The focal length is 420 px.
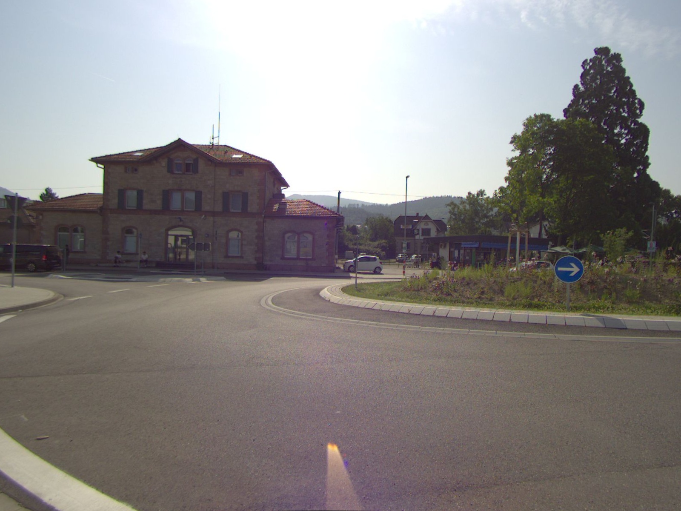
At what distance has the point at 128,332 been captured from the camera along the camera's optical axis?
830 centimetres

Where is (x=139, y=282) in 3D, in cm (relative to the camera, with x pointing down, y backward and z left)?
(134, -2141, 1044)

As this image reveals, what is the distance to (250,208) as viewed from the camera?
35.1 m

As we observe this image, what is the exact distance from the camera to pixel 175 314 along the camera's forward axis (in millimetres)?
10854

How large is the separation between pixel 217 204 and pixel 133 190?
7.47 metres

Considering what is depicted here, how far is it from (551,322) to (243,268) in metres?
27.9

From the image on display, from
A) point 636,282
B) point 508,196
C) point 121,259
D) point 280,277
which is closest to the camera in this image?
point 636,282

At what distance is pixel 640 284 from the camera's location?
12.3 m

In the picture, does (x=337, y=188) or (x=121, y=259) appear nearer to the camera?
(x=121, y=259)

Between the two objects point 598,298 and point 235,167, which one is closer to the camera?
point 598,298

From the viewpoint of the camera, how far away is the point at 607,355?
6.37 metres

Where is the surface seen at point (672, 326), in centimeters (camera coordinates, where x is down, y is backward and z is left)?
(130, -813, -627)

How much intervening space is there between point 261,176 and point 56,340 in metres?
28.6

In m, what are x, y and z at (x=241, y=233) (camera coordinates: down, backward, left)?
(-1.82, -35.11, 8.39)

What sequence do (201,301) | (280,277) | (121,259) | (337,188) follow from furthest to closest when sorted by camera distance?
1. (337,188)
2. (121,259)
3. (280,277)
4. (201,301)

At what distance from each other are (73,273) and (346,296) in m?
20.1

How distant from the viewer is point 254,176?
115 feet

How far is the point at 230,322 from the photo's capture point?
31.4 ft

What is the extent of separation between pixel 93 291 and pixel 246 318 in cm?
1001

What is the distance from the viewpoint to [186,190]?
3518 centimetres

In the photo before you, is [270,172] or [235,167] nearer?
[235,167]

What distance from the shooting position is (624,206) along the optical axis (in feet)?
176

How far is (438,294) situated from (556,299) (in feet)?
10.9
